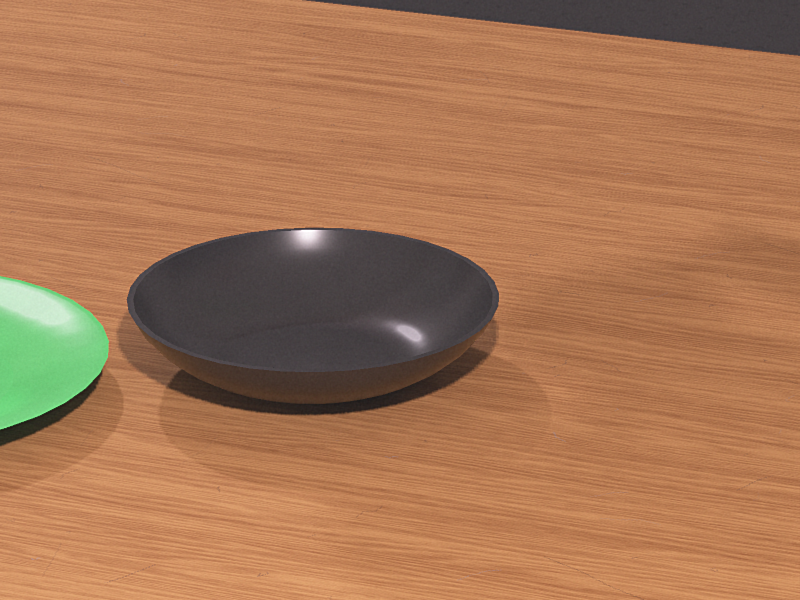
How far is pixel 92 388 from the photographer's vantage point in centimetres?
169.5

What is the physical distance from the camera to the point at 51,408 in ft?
5.356

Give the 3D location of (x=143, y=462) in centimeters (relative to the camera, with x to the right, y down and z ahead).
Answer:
(-11.1, 7.1, 162.3)

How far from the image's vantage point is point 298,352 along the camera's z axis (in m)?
1.723

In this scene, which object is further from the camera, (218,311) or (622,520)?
(218,311)

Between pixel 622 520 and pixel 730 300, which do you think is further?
pixel 730 300

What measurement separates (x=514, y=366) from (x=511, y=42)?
45.9 centimetres

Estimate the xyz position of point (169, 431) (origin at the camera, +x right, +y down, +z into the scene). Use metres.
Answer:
(-0.102, 0.058, 1.652)

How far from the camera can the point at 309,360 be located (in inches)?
67.49

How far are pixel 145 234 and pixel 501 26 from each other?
1.226ft

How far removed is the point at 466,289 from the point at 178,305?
0.134 meters

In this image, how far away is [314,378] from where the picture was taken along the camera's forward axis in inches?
64.10

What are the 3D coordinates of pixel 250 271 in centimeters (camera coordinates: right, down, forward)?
(-7.1, -1.3, 176.8)

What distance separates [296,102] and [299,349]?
0.347m

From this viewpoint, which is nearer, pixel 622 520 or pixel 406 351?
pixel 622 520

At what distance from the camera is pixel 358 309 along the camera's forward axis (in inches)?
69.27

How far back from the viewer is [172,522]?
156.9cm

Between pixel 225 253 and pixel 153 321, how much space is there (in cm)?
7.2

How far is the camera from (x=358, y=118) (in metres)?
2.024

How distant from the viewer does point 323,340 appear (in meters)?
1.735

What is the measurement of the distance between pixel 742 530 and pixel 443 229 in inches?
14.18
